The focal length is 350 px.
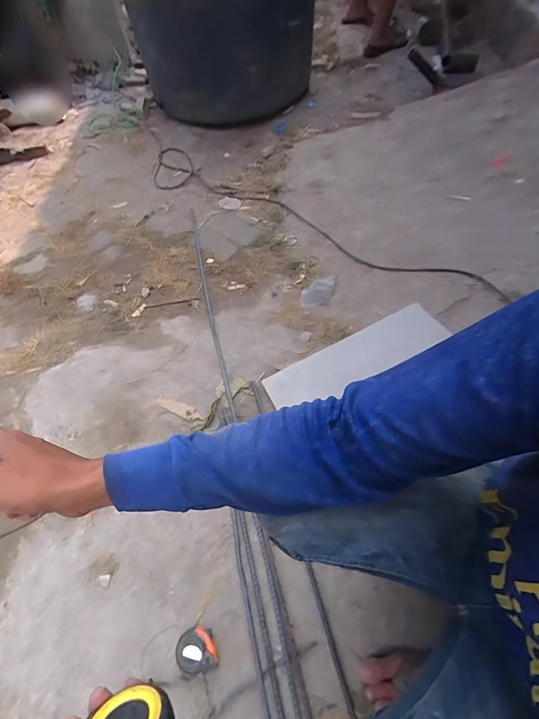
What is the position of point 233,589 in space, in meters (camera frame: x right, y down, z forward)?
(-0.070, 0.444, 0.682)

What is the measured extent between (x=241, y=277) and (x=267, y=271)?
82mm

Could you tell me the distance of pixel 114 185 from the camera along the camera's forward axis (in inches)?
51.96

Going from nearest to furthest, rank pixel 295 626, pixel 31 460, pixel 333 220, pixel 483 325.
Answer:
pixel 483 325
pixel 31 460
pixel 295 626
pixel 333 220

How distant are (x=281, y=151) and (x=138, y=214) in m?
0.61

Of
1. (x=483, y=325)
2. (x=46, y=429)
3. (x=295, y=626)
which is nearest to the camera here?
(x=483, y=325)

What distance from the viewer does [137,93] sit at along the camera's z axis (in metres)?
1.57

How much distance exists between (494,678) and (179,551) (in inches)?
22.76

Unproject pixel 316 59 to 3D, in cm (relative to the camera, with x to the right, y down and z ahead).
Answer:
(22.2, -143.4, 168.6)

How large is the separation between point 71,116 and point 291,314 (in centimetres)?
142.5

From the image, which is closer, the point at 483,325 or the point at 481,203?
the point at 483,325

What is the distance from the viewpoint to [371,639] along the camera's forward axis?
617mm

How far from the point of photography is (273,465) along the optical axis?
1.080ft

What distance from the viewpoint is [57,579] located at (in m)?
0.73

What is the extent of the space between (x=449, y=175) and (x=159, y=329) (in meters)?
0.99

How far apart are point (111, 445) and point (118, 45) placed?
1701 millimetres

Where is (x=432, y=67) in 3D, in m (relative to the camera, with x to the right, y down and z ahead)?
(0.605, -1.087, 1.311)

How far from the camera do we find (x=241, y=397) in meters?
0.89

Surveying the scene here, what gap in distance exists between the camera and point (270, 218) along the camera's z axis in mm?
1234

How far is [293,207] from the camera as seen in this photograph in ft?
4.07

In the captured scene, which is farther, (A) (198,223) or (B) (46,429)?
(A) (198,223)

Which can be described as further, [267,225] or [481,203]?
[267,225]

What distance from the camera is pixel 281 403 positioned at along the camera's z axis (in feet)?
2.88
